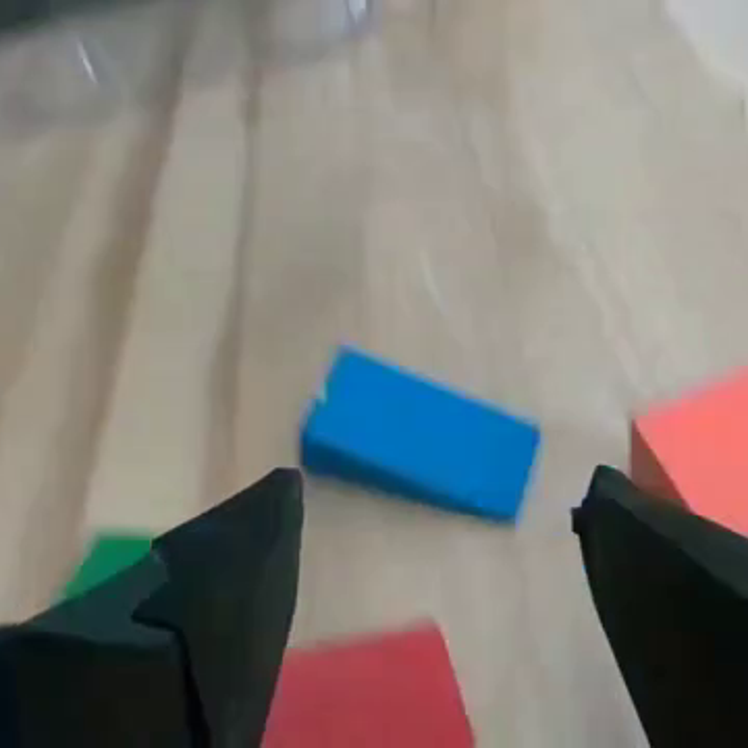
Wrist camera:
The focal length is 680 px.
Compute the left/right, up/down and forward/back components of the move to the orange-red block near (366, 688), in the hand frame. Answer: Move 15 mm left, 53 mm down and 12 mm forward.
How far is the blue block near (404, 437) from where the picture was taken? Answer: 172 mm or so.
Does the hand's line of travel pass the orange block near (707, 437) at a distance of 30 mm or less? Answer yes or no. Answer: No
